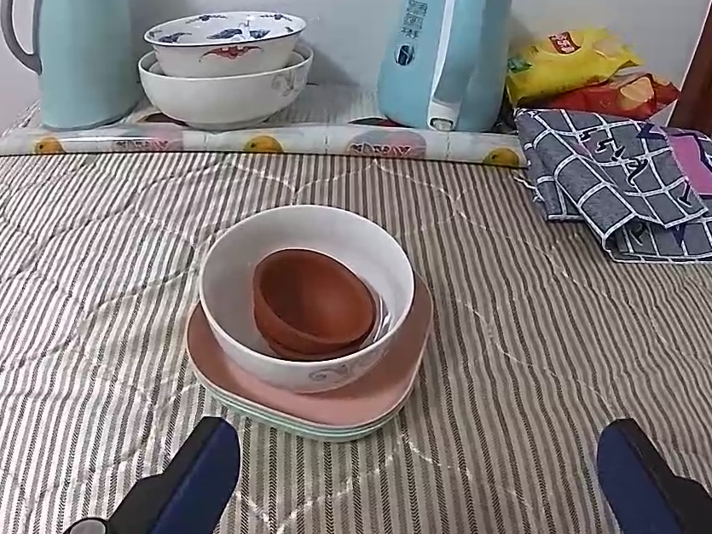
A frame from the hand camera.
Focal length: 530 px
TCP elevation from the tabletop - 16.6 centimetres
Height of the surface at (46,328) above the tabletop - 0.0 centimetres
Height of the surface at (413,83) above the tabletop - 6.4 centimetres
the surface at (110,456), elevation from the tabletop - 0.0 centimetres
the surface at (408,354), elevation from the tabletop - 3.9 centimetres
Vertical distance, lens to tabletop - 28.1 centimetres
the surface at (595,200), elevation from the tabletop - 4.9 centimetres
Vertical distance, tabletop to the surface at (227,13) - 9.4 centimetres
